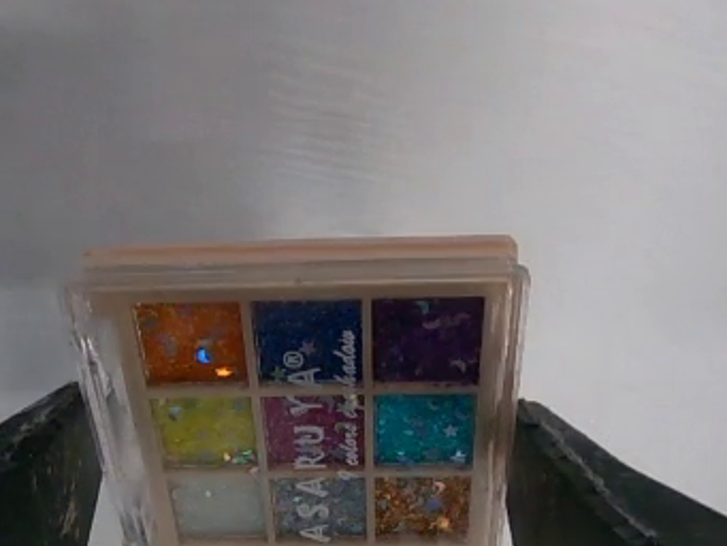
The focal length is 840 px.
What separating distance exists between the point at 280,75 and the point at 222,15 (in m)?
0.017

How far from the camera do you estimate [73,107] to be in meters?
0.150

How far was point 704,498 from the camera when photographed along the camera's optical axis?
33.3 cm

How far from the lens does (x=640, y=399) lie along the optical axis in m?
0.277

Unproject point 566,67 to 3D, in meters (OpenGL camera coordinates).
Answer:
(0.047, 0.047, -0.198)

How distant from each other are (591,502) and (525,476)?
0.110ft

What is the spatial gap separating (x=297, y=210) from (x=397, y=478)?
0.066m

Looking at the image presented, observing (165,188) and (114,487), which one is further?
(165,188)

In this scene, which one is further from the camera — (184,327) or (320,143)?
(320,143)

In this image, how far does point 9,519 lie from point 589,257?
172 millimetres

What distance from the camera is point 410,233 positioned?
0.200 m

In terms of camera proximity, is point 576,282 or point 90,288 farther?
point 576,282

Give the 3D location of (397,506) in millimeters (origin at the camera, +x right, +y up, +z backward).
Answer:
(6, -42, -148)

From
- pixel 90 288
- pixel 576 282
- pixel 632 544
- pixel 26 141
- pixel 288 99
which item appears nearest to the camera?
pixel 632 544

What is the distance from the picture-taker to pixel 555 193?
215mm

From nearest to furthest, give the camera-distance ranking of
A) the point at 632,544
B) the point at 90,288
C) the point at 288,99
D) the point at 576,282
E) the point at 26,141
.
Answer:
the point at 632,544
the point at 90,288
the point at 26,141
the point at 288,99
the point at 576,282

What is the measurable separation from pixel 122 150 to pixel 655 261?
0.159 metres

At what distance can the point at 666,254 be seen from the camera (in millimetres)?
247

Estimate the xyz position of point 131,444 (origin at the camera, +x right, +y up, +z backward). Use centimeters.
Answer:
(-3.9, -2.9, -13.7)

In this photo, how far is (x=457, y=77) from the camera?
185mm

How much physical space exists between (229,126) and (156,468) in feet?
0.222

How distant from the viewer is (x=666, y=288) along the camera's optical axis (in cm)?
25.5

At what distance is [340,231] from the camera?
0.191 meters
